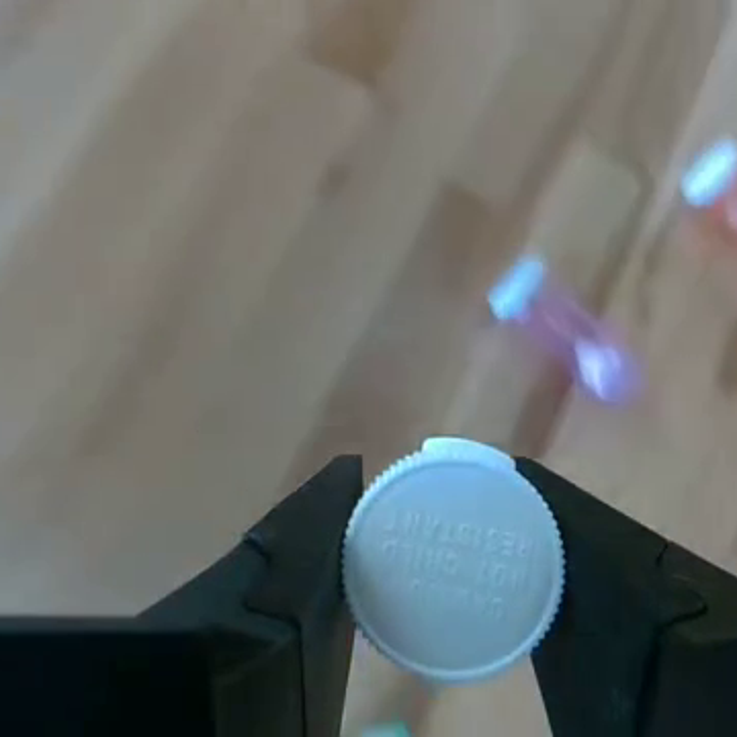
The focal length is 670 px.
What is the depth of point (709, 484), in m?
0.276
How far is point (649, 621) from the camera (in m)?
0.061
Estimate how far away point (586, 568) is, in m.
0.074
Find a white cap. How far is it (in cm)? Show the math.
Position in the image: (451, 557)
Edges: (380, 475), (525, 656)
Span in pixels = √((525 - 380)² + (656 - 475)²) = 232 px
Actual span ≈ 2.6 cm
Distance from the camera = focal length · actual span / span in pixels = 670 · 2.6 / 232 = 7.5 cm
